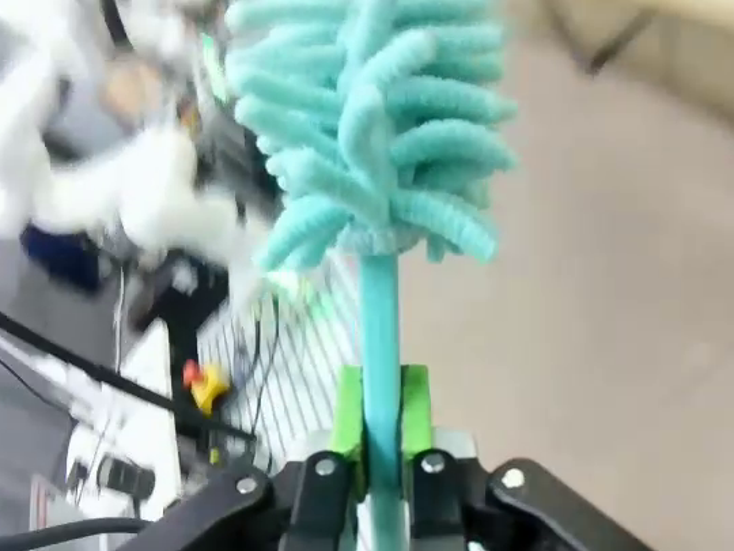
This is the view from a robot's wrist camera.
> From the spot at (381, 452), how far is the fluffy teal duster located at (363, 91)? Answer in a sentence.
The spot at (381, 452) and the fluffy teal duster located at (363, 91) sit about 9 cm from each other.
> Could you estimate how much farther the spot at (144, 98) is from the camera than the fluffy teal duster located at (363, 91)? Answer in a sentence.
Seen from the camera, the spot at (144, 98) lies further off than the fluffy teal duster located at (363, 91) by about 263 cm.
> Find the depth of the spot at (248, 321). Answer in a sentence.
Measured from the camera, the spot at (248, 321) is 101 cm away.
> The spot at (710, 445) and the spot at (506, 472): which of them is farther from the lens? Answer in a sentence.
Of the spot at (710, 445) and the spot at (506, 472), the camera is farther from the spot at (710, 445).
